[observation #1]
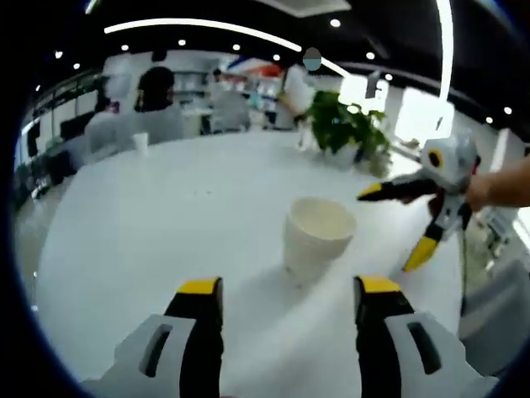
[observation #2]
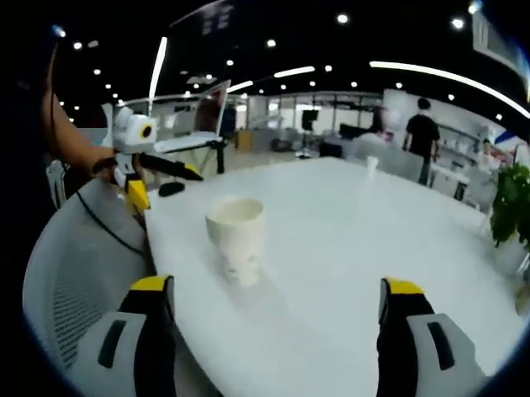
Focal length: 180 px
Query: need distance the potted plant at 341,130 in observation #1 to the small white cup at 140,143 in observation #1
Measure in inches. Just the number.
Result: 31.5
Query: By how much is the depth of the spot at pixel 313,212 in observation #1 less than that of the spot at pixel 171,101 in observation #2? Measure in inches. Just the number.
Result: 188.4
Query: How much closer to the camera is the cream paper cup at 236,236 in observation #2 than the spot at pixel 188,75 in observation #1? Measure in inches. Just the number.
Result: 134.1
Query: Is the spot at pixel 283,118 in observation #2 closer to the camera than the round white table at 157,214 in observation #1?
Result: No
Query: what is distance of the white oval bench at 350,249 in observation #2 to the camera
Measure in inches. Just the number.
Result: 12.0
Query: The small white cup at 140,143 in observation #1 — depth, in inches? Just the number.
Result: 23.0
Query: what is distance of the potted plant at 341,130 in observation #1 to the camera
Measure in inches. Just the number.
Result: 23.3
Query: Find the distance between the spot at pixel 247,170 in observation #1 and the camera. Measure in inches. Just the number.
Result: 21.6
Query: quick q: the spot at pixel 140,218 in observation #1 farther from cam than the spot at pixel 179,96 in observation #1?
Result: No
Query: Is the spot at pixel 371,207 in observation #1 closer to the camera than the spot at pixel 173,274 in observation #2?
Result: No
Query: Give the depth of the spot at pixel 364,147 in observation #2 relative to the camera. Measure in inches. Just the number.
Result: 74.1
